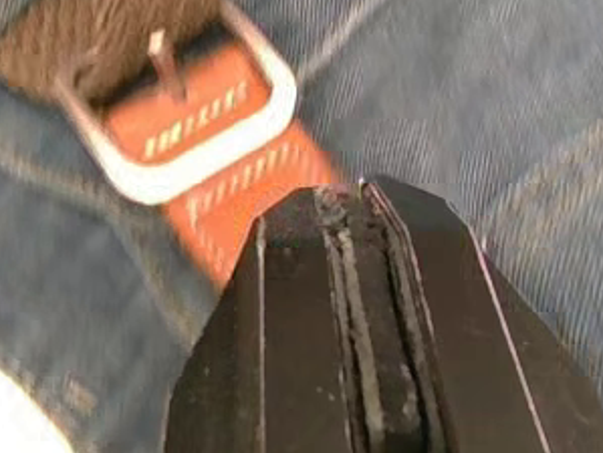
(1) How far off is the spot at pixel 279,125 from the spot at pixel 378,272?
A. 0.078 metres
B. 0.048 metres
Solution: B. 0.048 metres
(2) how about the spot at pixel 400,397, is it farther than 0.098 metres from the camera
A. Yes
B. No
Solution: B. No
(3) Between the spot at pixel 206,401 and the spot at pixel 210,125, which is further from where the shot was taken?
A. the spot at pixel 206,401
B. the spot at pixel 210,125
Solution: B. the spot at pixel 210,125
